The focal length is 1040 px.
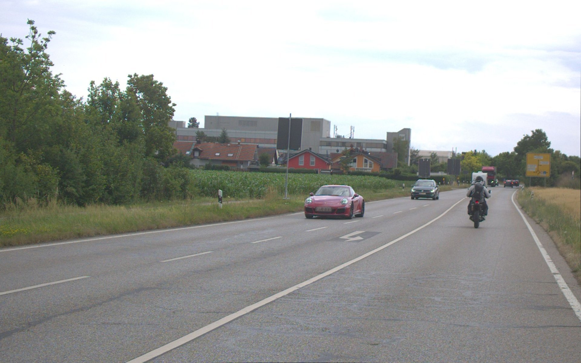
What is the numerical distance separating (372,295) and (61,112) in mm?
30015

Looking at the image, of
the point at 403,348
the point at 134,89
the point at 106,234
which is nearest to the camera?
the point at 403,348

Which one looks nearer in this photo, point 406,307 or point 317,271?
point 406,307

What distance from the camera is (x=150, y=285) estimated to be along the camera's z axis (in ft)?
45.1

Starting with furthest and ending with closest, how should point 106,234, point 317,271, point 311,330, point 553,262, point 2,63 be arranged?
point 2,63 → point 106,234 → point 553,262 → point 317,271 → point 311,330

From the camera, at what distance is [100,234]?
24050 mm

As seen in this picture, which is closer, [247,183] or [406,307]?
[406,307]

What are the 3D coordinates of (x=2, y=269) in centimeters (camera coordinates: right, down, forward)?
(-432, 137, 1565)

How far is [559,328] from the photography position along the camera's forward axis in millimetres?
10815

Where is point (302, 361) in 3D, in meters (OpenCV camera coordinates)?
(0.11, 1.51, 8.58)

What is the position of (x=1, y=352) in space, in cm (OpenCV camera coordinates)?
(-240, 145, 867)

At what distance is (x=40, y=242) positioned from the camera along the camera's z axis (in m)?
21.6

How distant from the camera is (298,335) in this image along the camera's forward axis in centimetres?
995

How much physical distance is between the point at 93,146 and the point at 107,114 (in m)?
7.80

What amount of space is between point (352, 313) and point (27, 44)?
3191 centimetres

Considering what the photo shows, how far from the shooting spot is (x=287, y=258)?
19.2m

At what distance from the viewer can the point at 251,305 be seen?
38.7 feet

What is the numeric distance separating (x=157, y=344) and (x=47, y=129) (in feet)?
108

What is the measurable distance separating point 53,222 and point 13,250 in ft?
17.6

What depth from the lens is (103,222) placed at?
25.9 meters

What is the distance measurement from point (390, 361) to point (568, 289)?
6.99 metres

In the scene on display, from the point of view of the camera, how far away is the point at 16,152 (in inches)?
1465

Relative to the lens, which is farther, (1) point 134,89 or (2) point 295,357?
(1) point 134,89
